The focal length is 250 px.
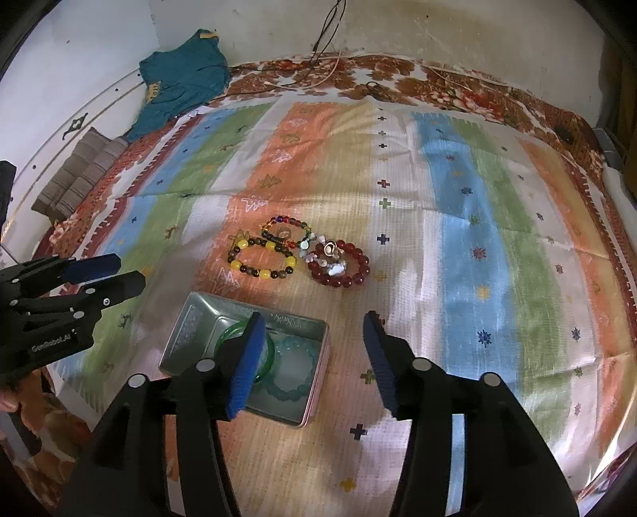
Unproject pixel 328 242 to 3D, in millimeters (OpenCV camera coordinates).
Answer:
(13, -22, 308)

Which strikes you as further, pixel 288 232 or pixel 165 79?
pixel 165 79

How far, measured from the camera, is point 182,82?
0.64 m

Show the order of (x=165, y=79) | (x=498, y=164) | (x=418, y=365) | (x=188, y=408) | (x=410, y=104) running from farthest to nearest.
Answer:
(x=165, y=79) > (x=410, y=104) > (x=498, y=164) > (x=418, y=365) > (x=188, y=408)

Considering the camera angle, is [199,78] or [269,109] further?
[199,78]

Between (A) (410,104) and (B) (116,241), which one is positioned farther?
(A) (410,104)

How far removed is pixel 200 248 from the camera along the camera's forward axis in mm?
318

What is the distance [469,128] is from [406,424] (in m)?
0.64

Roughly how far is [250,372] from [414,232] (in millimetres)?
275

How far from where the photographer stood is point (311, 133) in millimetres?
465

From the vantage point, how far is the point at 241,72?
0.73 meters

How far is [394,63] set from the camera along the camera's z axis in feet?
2.05

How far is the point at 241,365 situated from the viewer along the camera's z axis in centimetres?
8.0

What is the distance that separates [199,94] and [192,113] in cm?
12.5

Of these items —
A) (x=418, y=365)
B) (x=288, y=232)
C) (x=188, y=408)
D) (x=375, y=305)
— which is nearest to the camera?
(x=188, y=408)

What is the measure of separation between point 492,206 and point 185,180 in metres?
0.57

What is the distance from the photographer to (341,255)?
0.995ft

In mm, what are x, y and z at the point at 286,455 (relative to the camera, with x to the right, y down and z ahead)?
(-30, 186, 176)

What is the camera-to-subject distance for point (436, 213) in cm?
31.1

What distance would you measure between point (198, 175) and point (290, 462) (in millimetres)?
484

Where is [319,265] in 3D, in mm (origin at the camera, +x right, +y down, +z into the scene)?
(2, 6, 296)

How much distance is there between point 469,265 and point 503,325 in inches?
3.62

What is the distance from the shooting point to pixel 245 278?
0.30 metres
